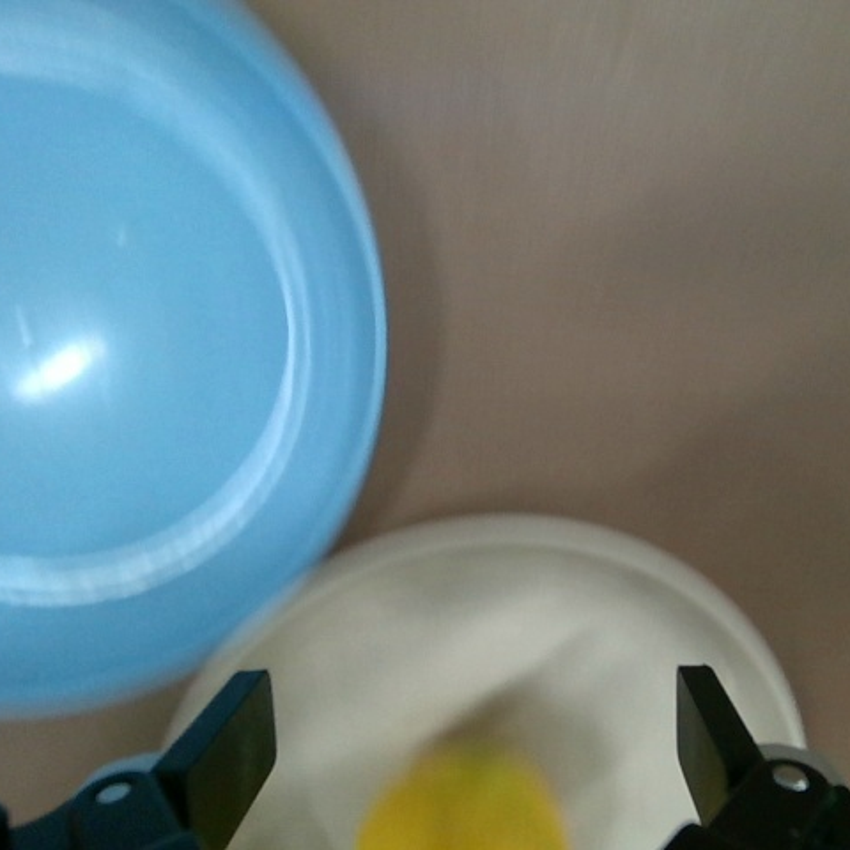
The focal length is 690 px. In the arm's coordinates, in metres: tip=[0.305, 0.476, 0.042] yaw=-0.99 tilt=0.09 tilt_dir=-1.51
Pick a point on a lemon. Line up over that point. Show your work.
Lemon: pixel (468, 808)
Where the gripper would land: (474, 599)
Gap right in the picture ≈ -0.003 m
Gap up in the picture ≈ -0.059 m
Picture right, in the arm's axes = (cos(yaw), sin(yaw)) = (cos(-0.99), sin(-0.99)) = (0.549, -0.836)
Picture up, in the arm's axes = (-sin(yaw), cos(yaw)) = (0.836, 0.549)
Move = gap right × picture right + gap up × picture up = -0.003 × (0.549, -0.836) + (-0.059) × (0.836, 0.549) = (-0.051, -0.030) m
Target = tip + move = (0.305, 0.476) + (-0.051, -0.030) = (0.254, 0.446) m
Distance to move = √((-0.051)² + (-0.030)²) = 0.059 m
Lined up before the move (within 0.02 m)? 0.059 ≥ 0.02, so no
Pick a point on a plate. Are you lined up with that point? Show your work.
Plate: pixel (535, 594)
Where the gripper would land: (474, 599)
Gap right in the picture ≈ 0.019 m
Gap up in the picture ≈ 0.002 m
Picture right, in the arm's axes = (cos(yaw), sin(yaw)) = (cos(-0.99), sin(-0.99)) = (0.549, -0.836)
Picture up, in the arm's axes = (-sin(yaw), cos(yaw)) = (0.836, 0.549)
Move = gap right × picture right + gap up × picture up = 0.019 × (0.549, -0.836) + 0.002 × (0.836, 0.549) = (0.012, -0.015) m
Target = tip + move = (0.305, 0.476) + (0.012, -0.015) = (0.317, 0.461) m
Distance to move = √(0.012² + (-0.015)²) = 0.019 m
Lined up (within 0.02 m)? 0.019 < 0.02, so yes
